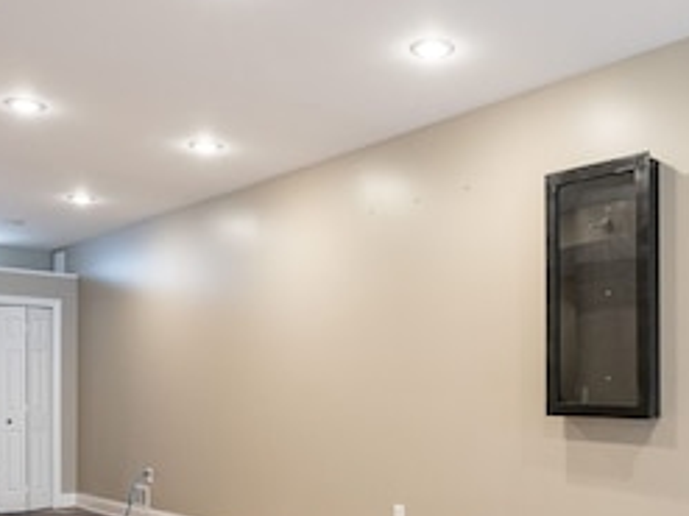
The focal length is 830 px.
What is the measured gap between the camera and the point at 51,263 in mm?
9147

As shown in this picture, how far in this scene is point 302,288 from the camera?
5.72 m

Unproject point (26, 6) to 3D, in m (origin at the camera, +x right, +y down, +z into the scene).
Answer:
(-1.24, -0.96, 3.58)

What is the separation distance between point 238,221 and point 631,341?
356 cm

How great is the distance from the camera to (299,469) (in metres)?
5.55

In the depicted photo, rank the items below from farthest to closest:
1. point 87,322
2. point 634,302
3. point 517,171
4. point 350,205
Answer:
point 87,322, point 350,205, point 517,171, point 634,302

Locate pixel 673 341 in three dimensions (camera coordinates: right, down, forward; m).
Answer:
(1.45, 0.37, 3.52)

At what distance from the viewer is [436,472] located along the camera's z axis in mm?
4558

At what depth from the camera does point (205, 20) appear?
3.66 m

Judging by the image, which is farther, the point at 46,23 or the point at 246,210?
the point at 246,210

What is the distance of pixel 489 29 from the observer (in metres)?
3.67

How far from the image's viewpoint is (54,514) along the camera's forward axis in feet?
25.6

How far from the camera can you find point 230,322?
6377 millimetres

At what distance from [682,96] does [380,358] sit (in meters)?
2.27

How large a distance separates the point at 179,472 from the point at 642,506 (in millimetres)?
4283

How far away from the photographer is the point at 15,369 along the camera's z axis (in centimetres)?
834

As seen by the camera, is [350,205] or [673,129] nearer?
[673,129]

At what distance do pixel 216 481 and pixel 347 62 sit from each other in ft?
11.9

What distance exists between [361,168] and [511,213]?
1.31 metres

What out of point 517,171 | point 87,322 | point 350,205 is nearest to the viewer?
point 517,171

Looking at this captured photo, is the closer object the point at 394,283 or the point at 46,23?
the point at 46,23

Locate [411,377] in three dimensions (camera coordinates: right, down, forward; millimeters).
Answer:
(402, 718, 4809)

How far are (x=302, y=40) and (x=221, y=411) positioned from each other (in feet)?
11.2
